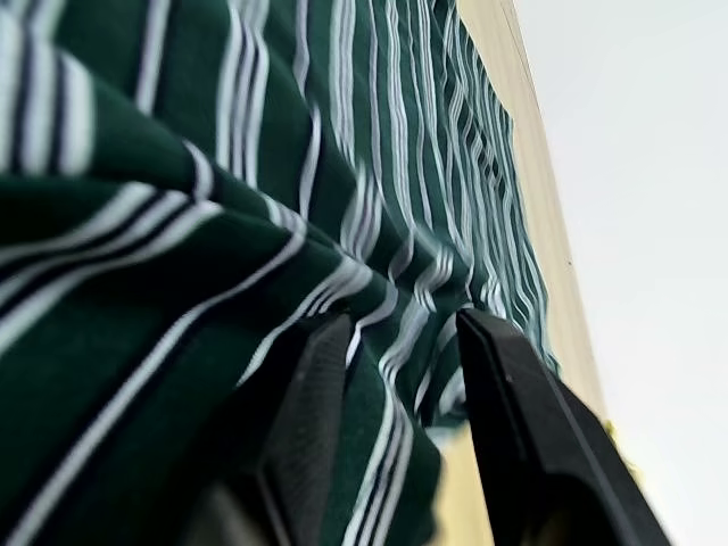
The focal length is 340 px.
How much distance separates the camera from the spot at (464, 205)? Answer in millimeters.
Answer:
I'd say 256mm.
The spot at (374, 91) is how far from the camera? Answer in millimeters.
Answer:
170mm.
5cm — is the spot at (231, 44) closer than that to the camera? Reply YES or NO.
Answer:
NO
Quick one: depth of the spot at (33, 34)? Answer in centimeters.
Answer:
It's roughly 5.9cm from the lens.
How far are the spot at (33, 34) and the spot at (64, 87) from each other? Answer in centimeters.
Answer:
Around 1.1cm.
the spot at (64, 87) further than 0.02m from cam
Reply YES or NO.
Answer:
YES
